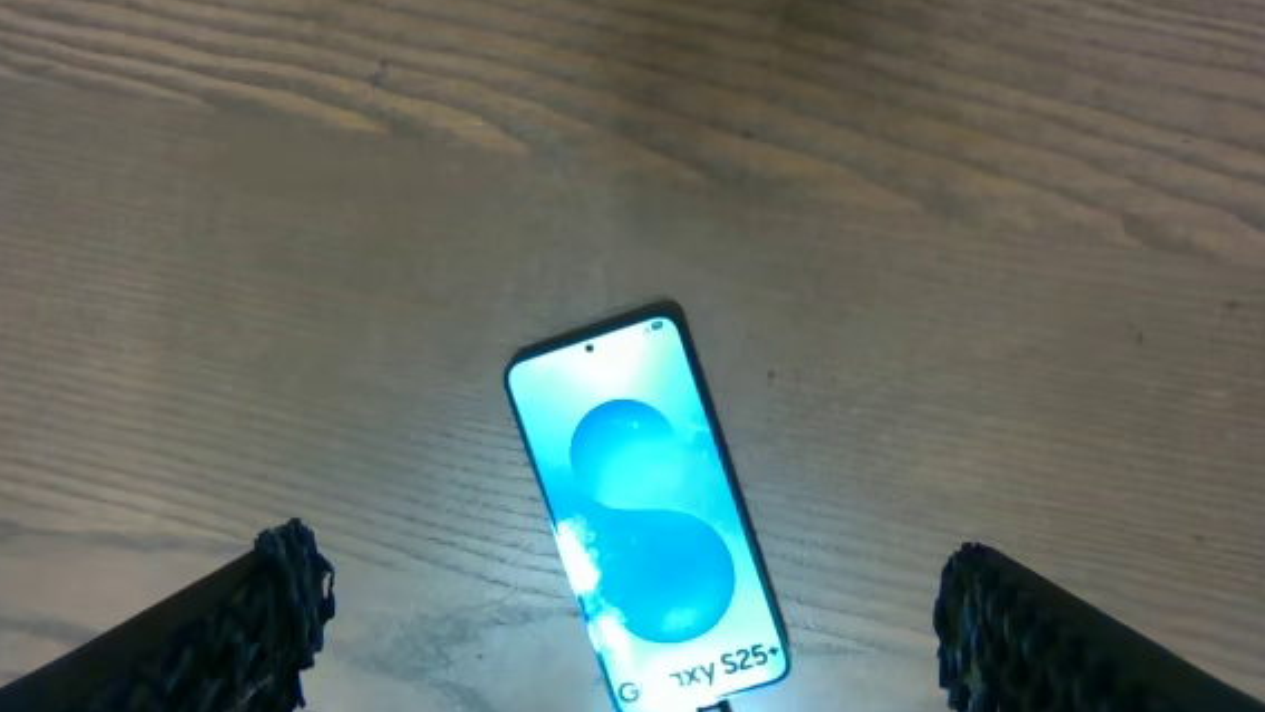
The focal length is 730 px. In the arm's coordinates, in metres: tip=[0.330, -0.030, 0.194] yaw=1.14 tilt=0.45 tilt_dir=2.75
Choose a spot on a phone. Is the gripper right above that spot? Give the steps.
Phone: pixel (616, 420)
Where the gripper would land: (638, 410)
Gap right in the picture ~ -0.008 m
Gap up in the picture ~ -0.004 m
Picture right, in the arm's axes = (cos(yaw), sin(yaw)) = (cos(1.14), sin(1.14)) = (0.418, 0.909)
Picture up, in the arm's axes = (-sin(yaw), cos(yaw)) = (-0.909, 0.418)
Move = gap right * picture right + gap up * picture up = -0.008 * (0.418, 0.909) + (-0.004) * (-0.909, 0.418) = (0.000, -0.009) m
New position = tip + move = (0.330, -0.030) + (0.000, -0.009) = (0.330, -0.039) m
Distance to move = sqrt(0.000**2 + (-0.009)**2) = 0.009 m
Lined up (within 0.02 m)? 0.009 < 0.02, so yes
